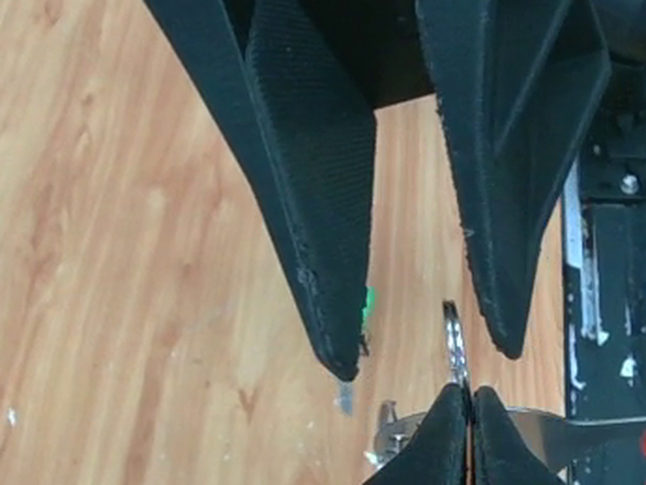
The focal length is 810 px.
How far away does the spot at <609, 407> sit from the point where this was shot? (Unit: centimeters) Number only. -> 48.6
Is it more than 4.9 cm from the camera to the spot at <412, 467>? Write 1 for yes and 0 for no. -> 1
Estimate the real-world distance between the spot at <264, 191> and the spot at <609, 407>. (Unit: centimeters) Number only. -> 39.5
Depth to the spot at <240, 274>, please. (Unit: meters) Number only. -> 0.582
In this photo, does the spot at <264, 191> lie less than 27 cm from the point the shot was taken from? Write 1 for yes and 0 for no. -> 1
